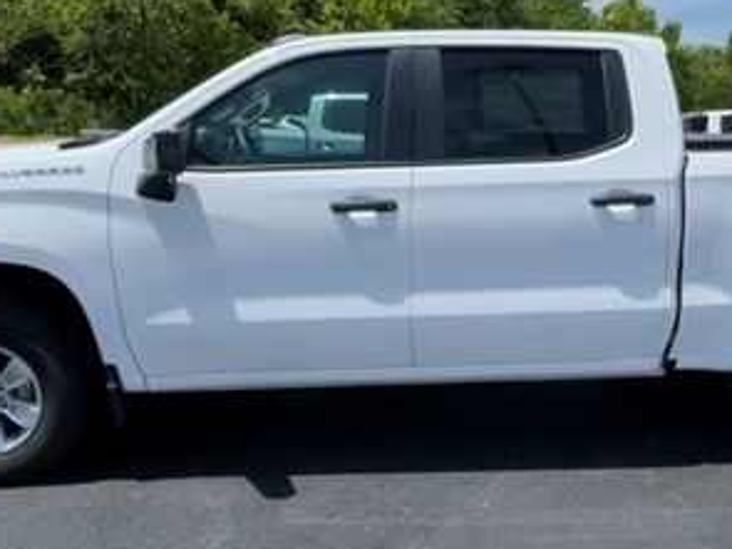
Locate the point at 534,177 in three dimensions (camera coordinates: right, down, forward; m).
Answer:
(0.75, -0.43, 3.64)

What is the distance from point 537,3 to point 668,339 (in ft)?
156

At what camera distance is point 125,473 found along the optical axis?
402 centimetres

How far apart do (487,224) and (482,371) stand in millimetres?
686

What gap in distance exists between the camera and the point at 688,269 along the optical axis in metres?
3.69

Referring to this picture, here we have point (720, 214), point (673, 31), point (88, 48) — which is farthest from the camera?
point (673, 31)

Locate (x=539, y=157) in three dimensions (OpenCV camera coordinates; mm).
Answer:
(788, -529, 3689)

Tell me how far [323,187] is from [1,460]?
190cm

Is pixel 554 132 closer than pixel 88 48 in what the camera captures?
Yes

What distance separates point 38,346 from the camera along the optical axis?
384cm

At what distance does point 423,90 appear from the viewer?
3.75 metres

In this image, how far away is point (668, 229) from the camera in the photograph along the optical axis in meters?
3.65

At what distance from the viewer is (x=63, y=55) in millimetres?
32978

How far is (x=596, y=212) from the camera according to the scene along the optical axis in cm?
363

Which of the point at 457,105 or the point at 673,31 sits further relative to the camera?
the point at 673,31

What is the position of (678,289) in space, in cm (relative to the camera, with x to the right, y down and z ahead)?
(144, 7, 370)

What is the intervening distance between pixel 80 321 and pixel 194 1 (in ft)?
87.1

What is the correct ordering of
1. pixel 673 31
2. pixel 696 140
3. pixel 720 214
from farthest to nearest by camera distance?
pixel 673 31 → pixel 696 140 → pixel 720 214

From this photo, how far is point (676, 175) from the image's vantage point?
3633mm

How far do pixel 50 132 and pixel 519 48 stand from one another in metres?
31.9

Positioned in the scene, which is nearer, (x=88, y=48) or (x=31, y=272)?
(x=31, y=272)

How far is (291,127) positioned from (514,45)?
1.10m

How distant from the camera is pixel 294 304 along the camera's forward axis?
3716 millimetres
